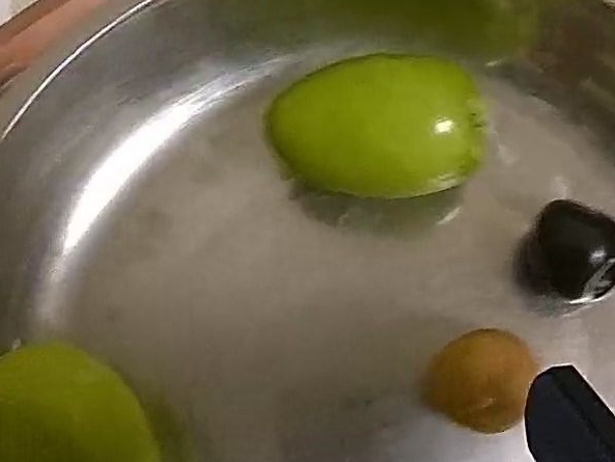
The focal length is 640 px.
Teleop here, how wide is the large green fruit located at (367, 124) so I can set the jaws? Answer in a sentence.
It measures about 3.5 cm.
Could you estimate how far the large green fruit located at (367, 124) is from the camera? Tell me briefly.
14.7 cm, roughly.
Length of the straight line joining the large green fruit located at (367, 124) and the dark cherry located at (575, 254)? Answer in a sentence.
They're about 6.0 cm apart.
